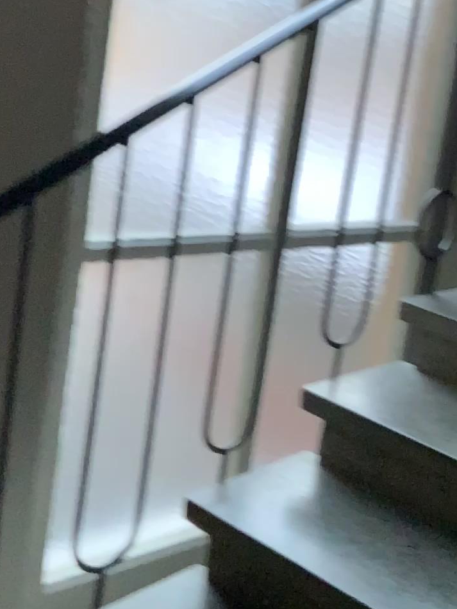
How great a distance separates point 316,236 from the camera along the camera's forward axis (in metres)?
2.61

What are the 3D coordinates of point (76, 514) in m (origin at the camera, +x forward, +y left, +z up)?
(2.37, 0.34, -0.46)

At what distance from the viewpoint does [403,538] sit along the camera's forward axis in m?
1.96

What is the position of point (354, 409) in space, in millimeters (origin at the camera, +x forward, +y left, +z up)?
(2124, -258, -211)

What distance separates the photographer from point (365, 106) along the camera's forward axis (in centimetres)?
309

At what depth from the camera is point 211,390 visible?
2771mm

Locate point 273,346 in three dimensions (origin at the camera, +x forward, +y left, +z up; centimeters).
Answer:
(285, -12, -11)

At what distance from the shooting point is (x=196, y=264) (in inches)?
103

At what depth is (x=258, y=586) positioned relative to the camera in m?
1.92

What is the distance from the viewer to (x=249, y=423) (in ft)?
9.43

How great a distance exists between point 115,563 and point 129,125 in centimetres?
100

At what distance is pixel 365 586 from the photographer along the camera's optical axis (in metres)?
1.80

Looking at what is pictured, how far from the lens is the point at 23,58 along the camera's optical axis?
1.80 metres
